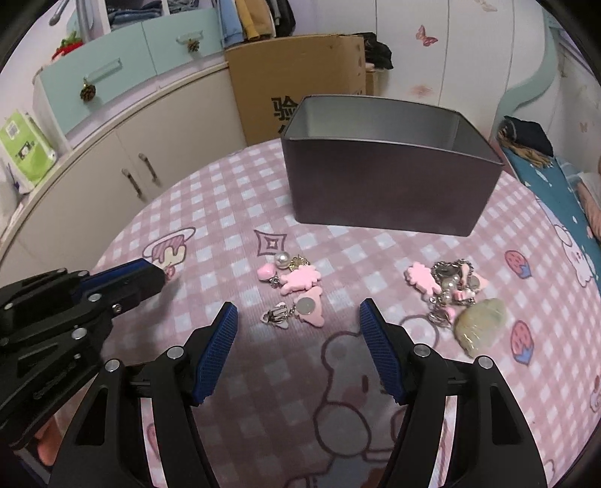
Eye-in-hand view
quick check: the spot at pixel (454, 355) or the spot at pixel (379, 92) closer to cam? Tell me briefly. It looks like the spot at pixel (454, 355) is nearer.
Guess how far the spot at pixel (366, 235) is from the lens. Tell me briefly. About 15.8 cm from the camera.
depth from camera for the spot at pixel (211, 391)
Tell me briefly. The spot at pixel (211, 391) sits about 7.3 cm away.
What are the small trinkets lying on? A pink and white checked tablecloth
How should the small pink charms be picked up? Pinch them gently, as the small parts could bend or come loose.
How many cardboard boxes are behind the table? There is one cardboard box.
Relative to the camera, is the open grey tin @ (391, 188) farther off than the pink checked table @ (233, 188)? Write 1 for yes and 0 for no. 0
